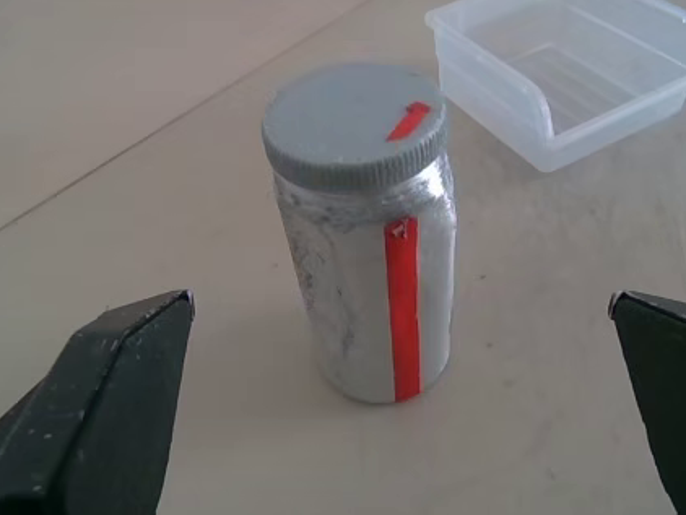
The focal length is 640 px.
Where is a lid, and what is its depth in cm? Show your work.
Position in the image: (348, 127)
Opposite edges: (262, 127), (446, 127)
Span in pixels = 446 - 262 = 184 px
Actual span ≈ 4.8 cm
Distance = focal length × actual span / span in pixels = 640 × 4.8 / 184 = 16.7 cm
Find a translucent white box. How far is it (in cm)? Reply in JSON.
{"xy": [564, 57], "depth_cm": 38.2}
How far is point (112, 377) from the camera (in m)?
0.071
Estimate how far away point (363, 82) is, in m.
0.176
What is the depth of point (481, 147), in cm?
33.0
